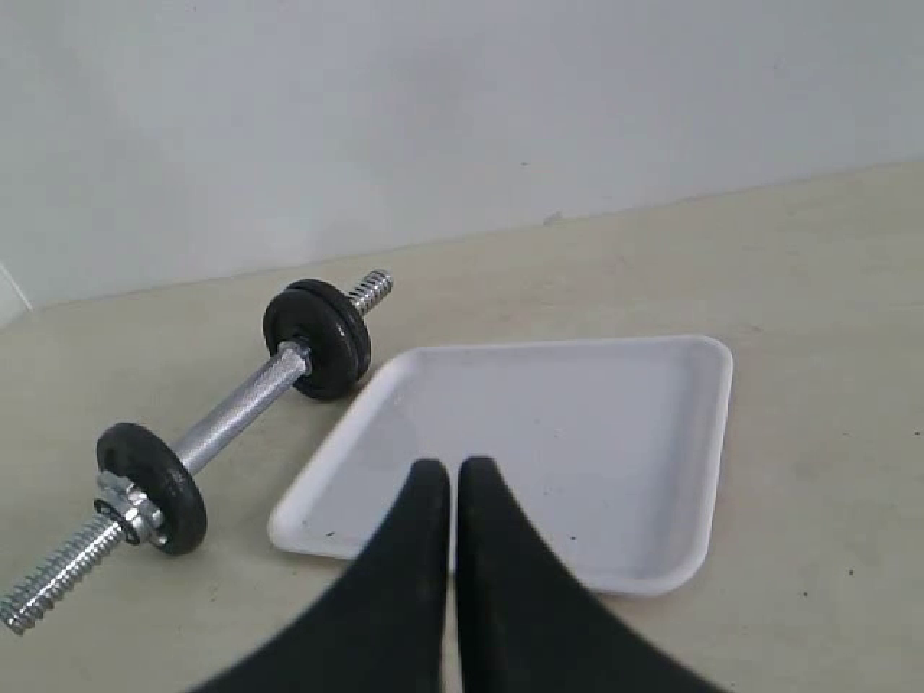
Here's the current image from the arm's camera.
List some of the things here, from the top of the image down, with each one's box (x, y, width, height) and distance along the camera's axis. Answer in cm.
black dumbbell: [0, 270, 393, 364], 52.6 cm
white plastic tray: [269, 336, 463, 259], 40.6 cm

